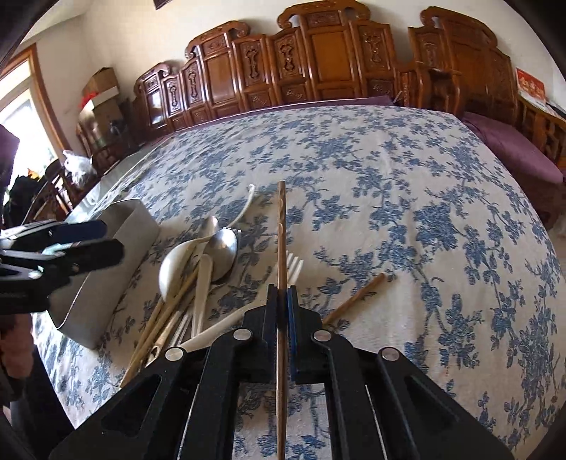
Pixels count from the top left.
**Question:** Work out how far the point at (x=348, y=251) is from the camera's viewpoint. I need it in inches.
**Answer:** About 7.2 inches.

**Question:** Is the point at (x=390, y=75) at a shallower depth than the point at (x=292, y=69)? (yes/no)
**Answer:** Yes.

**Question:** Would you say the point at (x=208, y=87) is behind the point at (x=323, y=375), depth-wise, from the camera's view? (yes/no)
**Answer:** Yes.

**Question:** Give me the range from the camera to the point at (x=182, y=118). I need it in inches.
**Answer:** About 53.2 inches.

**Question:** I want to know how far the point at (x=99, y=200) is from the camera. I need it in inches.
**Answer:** About 20.2 inches.

